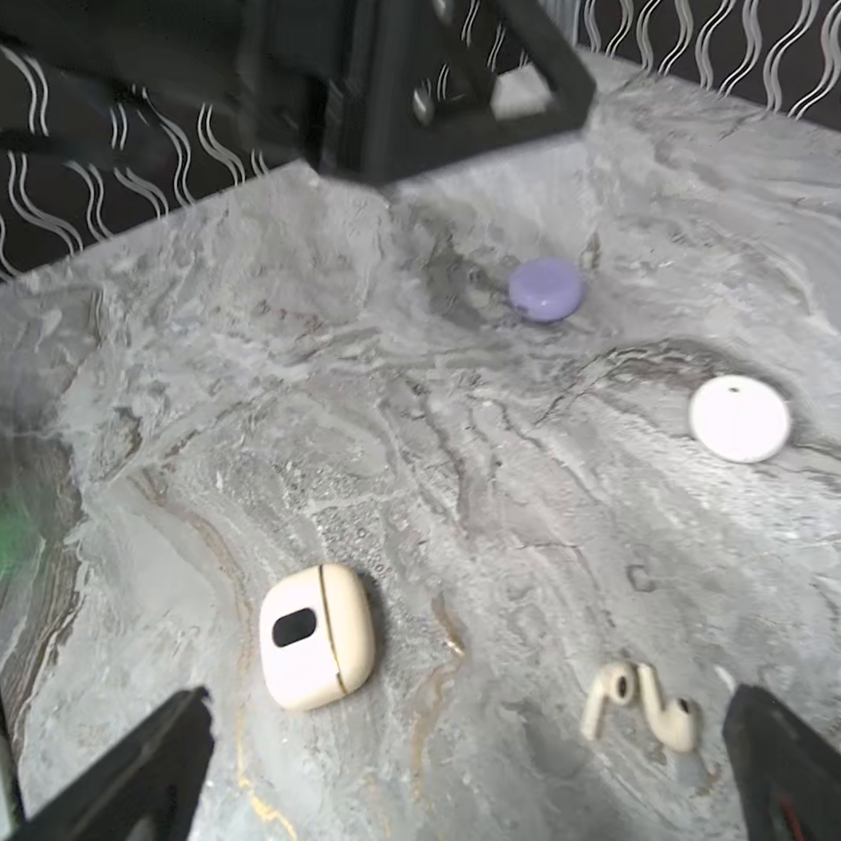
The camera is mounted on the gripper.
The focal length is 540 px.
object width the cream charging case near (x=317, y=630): 4 centimeters
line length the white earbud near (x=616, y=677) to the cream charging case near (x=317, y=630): 12 centimeters
